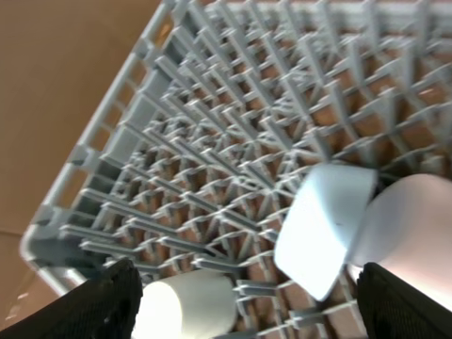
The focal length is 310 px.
The along-axis distance from the fingertips to the white cup at (x=187, y=311) works out to 12.2cm.
In this image, the white cup at (x=187, y=311) sits on the gripper's left.
Looking through the wrist camera, the vertical separation between the gripper's forward line and the white cup at (x=187, y=311) is 16.6cm down.
